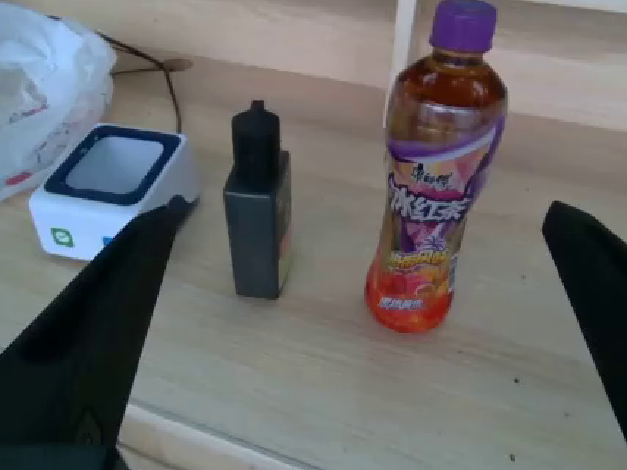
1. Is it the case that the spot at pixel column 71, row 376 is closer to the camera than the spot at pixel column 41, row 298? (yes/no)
yes
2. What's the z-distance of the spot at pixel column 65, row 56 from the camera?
60cm
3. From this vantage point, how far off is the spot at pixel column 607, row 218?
44cm
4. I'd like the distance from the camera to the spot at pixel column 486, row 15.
21cm
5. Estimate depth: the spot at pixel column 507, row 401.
32cm
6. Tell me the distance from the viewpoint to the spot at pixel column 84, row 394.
8cm
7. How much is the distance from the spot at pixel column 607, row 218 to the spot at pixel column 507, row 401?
23cm
